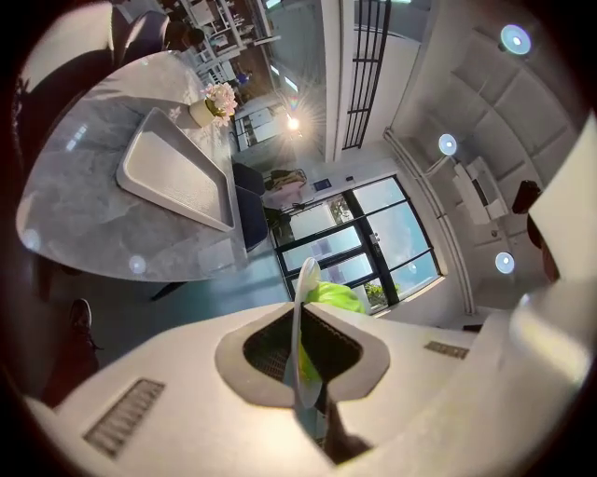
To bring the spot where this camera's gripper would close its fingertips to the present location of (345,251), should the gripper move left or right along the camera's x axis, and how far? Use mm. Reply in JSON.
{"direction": "right", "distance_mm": 1299}

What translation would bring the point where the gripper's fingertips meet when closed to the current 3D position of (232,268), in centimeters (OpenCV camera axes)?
(-22.5, 5.9, 33.2)

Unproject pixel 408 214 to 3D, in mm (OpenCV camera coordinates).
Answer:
(3362, -626, 3644)

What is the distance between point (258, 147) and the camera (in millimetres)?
4017

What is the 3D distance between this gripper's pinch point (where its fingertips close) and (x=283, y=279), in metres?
3.754

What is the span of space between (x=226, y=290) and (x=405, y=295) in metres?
4.360

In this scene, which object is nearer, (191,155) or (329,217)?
(191,155)

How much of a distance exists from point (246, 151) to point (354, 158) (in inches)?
134.64

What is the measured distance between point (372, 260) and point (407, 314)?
5.862ft

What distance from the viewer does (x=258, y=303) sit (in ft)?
6.591

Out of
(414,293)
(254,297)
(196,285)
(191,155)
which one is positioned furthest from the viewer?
(414,293)

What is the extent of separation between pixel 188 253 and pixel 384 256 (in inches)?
165.91

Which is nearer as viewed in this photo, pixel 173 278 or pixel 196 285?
pixel 173 278

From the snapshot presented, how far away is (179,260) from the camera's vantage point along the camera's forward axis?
9.73 inches

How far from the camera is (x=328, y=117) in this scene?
2.556 m

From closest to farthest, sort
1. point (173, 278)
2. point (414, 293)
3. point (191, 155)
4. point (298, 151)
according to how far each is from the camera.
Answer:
1. point (173, 278)
2. point (191, 155)
3. point (414, 293)
4. point (298, 151)

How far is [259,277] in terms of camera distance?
7.921 feet

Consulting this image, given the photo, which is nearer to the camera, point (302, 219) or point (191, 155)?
point (191, 155)

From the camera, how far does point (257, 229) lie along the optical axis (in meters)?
0.692

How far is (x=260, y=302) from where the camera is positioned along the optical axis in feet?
6.781

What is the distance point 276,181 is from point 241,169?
8.351 ft

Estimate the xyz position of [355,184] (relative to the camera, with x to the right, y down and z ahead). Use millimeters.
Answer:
(1699, -1475, 3827)

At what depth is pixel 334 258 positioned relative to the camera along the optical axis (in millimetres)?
3715

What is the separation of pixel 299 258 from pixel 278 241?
2.494 feet

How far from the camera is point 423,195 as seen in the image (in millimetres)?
3231

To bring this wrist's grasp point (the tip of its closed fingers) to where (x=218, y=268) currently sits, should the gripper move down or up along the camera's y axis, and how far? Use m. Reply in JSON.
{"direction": "down", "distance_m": 0.044}

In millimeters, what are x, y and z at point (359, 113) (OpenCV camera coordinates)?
(1561, -3088, 2731)
